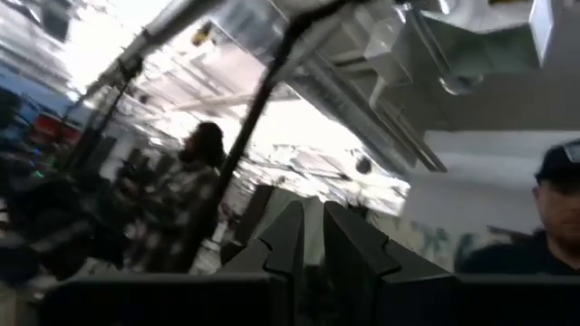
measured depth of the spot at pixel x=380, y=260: 0.06 m
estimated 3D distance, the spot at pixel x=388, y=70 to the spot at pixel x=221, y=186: 1.87 m
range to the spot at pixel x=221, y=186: 0.72 m
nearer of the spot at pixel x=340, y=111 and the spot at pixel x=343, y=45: The spot at pixel x=343, y=45
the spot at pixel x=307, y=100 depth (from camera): 3.11 m
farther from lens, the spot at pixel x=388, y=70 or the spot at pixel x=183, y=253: The spot at pixel x=388, y=70
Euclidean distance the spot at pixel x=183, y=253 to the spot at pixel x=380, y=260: 0.72 m
